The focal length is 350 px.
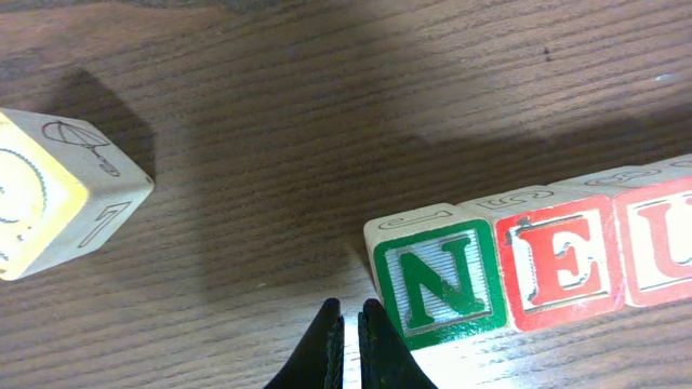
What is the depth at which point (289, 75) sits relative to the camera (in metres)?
0.108

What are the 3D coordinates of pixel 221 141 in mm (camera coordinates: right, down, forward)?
(-40, -17, 109)

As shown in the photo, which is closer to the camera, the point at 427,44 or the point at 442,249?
the point at 442,249

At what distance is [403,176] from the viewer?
0.112m

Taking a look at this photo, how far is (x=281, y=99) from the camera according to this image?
10.9 centimetres

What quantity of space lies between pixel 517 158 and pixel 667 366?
0.303ft

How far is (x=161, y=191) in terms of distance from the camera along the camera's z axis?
11.0 cm

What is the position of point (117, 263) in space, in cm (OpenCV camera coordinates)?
(-7.4, 2.2, 11.2)

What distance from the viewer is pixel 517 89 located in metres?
0.111

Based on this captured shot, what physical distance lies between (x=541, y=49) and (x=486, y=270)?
7.5 centimetres

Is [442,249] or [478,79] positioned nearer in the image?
[442,249]

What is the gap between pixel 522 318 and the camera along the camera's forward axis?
86 mm

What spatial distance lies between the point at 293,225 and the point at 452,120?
6.0 cm

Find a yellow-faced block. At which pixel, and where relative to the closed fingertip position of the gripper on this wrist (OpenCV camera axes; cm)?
(60,193), offset (-6.5, -3.4, -1.6)

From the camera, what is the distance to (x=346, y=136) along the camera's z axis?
11.0 cm

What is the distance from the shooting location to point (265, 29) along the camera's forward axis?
0.107 meters

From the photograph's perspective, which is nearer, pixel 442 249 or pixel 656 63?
pixel 442 249

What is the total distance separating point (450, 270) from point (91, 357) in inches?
4.69
